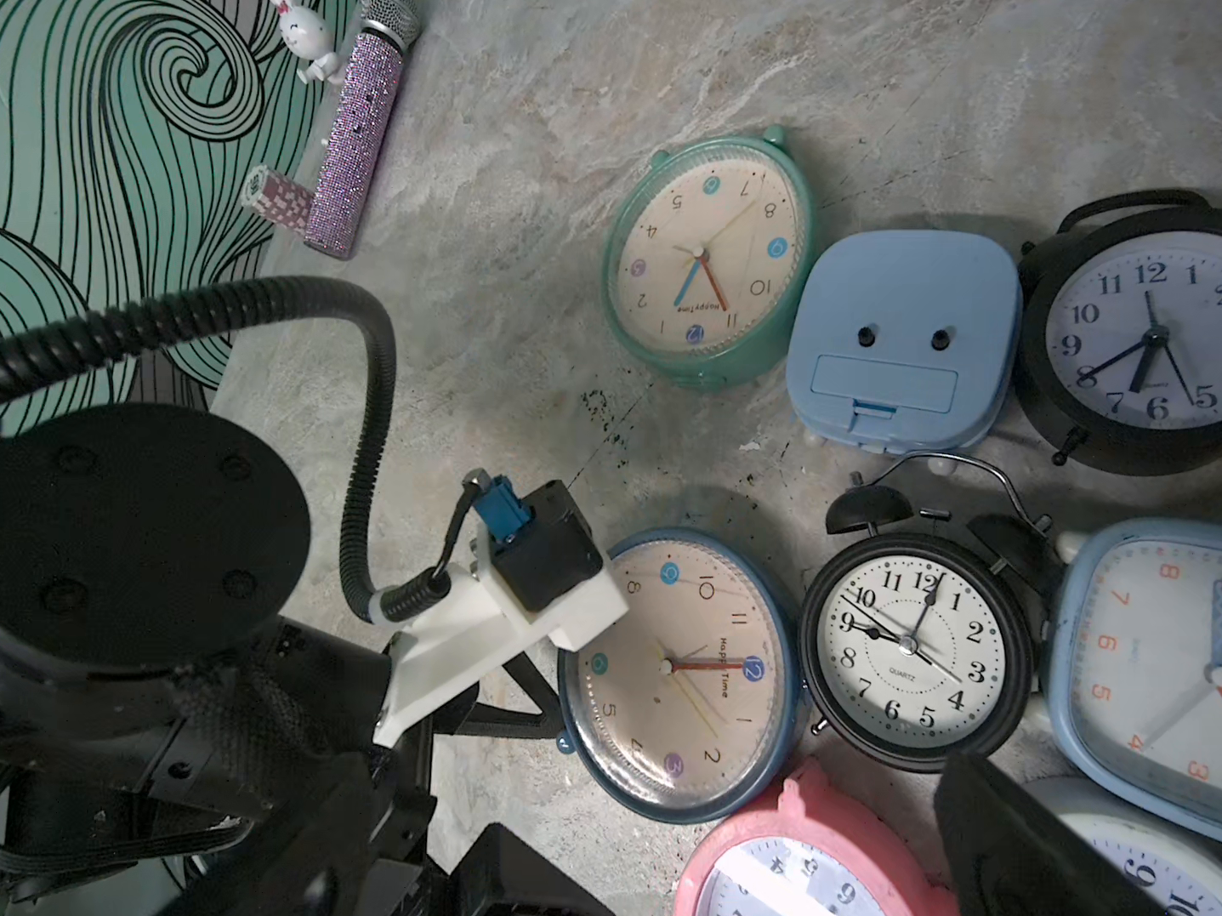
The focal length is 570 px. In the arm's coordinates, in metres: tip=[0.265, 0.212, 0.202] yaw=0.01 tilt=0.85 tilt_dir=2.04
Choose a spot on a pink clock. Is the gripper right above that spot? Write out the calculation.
Pink clock: pixel (803, 893)
Spot straight below the gripper: (825, 697)
Error right in the picture ≈ -0.015 m
Error up in the picture ≈ -0.069 m
Picture right, in the arm's axes = (cos(yaw), sin(yaw)) = (cos(0.01), sin(0.01)) = (1.000, 0.010)
Picture up, in the arm's axes = (-sin(yaw), cos(yaw)) = (-0.010, 1.000)
Move = error right × picture right + error up × picture up = -0.015 × (1.000, 0.010) + (-0.069) × (-0.010, 1.000) = (-0.014, -0.069) m
Target = tip + move = (0.265, 0.212) + (-0.014, -0.069) = (0.251, 0.143) m
Distance to move = √((-0.014)² + (-0.069)²) = 0.070 m
Lined up (within 0.02 m)? 0.070 ≥ 0.02, so no
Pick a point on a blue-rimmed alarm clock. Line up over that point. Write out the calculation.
Blue-rimmed alarm clock: pixel (911, 301)
Spot straight below the gripper: (825, 697)
Error right in the picture ≈ 0.048 m
Error up in the picture ≈ 0.153 m
Picture right, in the arm's axes = (cos(yaw), sin(yaw)) = (cos(0.01), sin(0.01)) = (1.000, 0.010)
Picture up, in the arm's axes = (-sin(yaw), cos(yaw)) = (-0.010, 1.000)
Move = error right × picture right + error up × picture up = 0.048 × (1.000, 0.010) + 0.153 × (-0.010, 1.000) = (0.046, 0.153) m
Target = tip + move = (0.265, 0.212) + (0.046, 0.153) = (0.311, 0.365) m
Distance to move = √(0.046² + 0.153²) = 0.160 m
Lined up already (within 0.02 m)? 0.160 ≥ 0.02, so no
